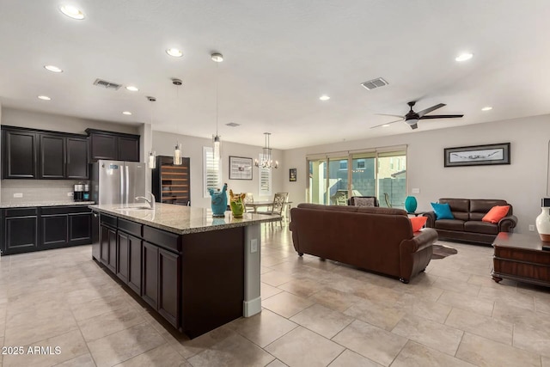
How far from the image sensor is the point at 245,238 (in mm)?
2582

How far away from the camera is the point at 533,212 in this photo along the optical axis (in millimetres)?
5625

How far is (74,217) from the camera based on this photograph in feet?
17.2

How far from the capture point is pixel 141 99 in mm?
4418

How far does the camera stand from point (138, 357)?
1933 millimetres

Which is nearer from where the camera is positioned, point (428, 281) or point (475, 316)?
point (475, 316)

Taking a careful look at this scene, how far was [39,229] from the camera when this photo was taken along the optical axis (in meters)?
4.91

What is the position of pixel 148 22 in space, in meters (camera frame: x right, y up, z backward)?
(-1.12, 1.42, -2.36)

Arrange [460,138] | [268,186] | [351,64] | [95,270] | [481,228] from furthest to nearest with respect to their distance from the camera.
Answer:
[268,186] > [460,138] > [481,228] > [95,270] > [351,64]

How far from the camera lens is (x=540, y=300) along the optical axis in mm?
2900

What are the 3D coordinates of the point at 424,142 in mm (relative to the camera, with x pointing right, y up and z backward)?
(3974, 1099, -7117)

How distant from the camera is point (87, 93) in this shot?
4113mm

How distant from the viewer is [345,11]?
222cm

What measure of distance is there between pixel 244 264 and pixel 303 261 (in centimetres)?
200

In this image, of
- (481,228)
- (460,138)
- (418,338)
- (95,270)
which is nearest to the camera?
(418,338)

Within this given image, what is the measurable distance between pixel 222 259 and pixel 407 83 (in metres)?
3.44

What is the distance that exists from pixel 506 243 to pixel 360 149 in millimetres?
5256

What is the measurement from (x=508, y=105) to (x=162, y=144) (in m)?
7.48

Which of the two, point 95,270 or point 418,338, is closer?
point 418,338

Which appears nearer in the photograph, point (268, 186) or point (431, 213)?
point (431, 213)

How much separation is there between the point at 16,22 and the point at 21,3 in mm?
367

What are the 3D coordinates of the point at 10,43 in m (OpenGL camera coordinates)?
(-2.66, 1.41, -2.69)

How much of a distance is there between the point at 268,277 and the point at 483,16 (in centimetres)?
357
